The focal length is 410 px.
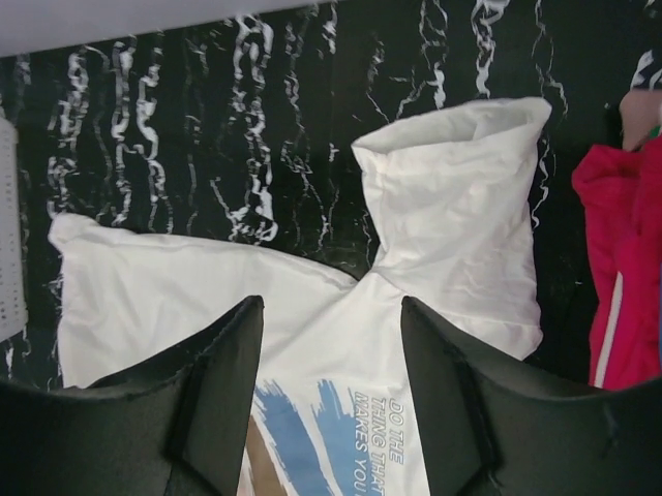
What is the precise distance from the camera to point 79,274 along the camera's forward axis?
49.4 cm

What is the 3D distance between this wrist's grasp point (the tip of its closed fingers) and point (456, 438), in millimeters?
74

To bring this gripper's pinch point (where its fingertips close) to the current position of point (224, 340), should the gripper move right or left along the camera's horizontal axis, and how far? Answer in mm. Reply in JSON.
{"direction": "left", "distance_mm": 25}

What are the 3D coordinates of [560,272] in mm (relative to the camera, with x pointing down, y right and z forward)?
(15, 172, 307)

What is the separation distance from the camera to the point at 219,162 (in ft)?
1.341

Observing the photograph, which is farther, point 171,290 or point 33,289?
point 33,289

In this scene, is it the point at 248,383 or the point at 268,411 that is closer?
the point at 248,383

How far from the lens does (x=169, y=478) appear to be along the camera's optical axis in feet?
0.230

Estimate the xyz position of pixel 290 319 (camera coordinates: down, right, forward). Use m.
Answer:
(0.065, -0.044, 0.393)

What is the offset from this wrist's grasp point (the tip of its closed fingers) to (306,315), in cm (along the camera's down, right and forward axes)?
(4.1, -2.5, 23.6)

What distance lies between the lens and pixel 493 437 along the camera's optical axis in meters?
0.064

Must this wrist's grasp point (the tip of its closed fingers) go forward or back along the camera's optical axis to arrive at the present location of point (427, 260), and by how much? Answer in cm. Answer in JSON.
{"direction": "forward", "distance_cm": 17.3}

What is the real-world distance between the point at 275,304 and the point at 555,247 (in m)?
0.250

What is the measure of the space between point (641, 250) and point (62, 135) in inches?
22.99

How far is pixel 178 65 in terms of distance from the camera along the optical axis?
41.6 centimetres

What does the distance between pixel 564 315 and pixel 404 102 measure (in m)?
0.212

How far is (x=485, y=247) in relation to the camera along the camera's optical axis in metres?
0.310

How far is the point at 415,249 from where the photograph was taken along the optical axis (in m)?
0.328

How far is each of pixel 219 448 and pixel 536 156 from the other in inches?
11.53

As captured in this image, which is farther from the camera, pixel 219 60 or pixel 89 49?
pixel 89 49

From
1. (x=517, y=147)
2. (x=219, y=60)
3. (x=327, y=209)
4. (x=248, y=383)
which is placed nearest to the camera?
(x=248, y=383)

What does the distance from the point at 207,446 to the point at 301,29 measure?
14.58 inches

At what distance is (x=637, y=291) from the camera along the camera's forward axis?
0.231 meters

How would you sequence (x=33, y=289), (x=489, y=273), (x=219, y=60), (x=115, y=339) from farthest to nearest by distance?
(x=33, y=289)
(x=115, y=339)
(x=219, y=60)
(x=489, y=273)

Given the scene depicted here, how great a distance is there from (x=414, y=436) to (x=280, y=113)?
31.9cm

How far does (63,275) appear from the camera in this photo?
496 mm

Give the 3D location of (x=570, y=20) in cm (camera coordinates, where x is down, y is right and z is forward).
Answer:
(-16.9, 17.0, 29.0)
